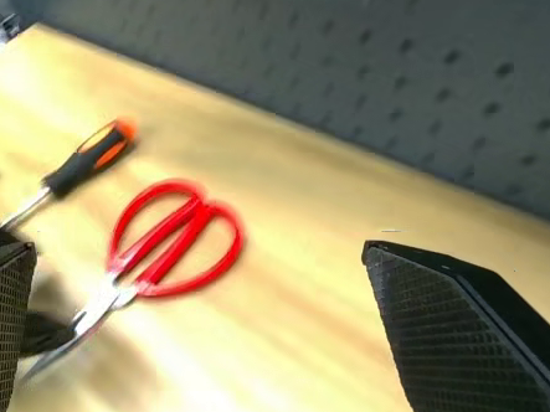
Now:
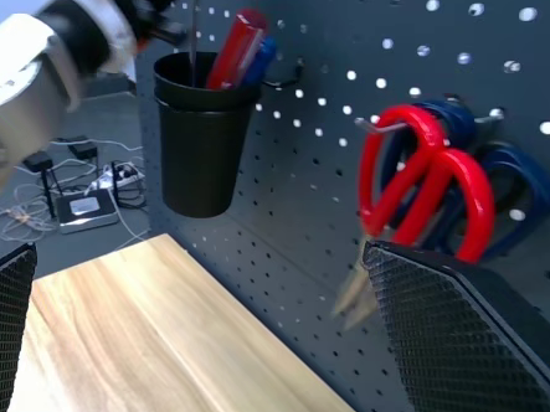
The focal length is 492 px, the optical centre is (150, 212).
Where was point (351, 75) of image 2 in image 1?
out of view
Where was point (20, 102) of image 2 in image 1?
out of view
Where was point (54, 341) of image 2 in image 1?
out of view
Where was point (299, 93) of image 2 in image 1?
out of view
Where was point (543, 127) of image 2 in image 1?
out of view
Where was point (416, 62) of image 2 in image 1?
out of view
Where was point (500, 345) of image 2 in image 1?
on the gripper
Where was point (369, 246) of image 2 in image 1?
on the gripper
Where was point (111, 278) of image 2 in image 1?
out of view
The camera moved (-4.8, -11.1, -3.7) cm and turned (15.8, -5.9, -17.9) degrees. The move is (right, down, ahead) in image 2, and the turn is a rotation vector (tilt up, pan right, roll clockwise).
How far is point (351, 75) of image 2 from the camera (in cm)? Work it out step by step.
Match in image 1: out of view, so can't triangulate
Depth ≈ 31.9 cm
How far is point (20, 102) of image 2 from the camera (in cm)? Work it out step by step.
Match in image 1: out of view, so can't triangulate
Depth ≈ 23.5 cm
